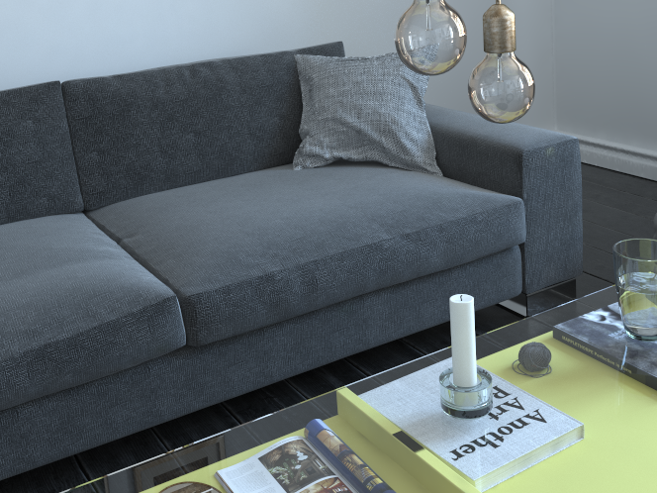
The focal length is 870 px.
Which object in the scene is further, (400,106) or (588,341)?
(588,341)

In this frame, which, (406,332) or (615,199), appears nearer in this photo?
(406,332)

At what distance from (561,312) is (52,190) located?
10.7 meters

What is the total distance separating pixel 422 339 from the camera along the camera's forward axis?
94.2 inches

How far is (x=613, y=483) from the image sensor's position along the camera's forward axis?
10.7 m

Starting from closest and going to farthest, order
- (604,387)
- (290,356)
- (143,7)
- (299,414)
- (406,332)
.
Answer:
(290,356) < (406,332) < (143,7) < (604,387) < (299,414)

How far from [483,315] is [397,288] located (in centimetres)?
43

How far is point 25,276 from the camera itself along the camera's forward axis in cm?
195

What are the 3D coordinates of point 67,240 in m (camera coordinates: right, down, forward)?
(-0.64, -0.02, 2.16)

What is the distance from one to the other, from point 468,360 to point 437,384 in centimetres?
1083

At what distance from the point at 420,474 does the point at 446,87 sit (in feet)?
28.4

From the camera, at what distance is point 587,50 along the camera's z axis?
3.64 meters

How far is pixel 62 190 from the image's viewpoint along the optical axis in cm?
240

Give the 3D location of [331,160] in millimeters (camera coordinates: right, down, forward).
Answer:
(11, -258, 2635)

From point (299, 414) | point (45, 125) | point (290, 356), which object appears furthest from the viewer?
point (299, 414)

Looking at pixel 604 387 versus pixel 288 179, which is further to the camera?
pixel 604 387

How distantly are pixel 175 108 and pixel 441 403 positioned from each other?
4.94 ft

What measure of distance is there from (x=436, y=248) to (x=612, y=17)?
6.07 feet

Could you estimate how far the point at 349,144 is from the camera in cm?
260

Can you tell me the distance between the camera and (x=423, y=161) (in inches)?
101

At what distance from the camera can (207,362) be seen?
6.40ft

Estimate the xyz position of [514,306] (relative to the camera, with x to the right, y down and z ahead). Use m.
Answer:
(0.52, 0.16, 2.53)

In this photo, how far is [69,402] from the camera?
1810mm
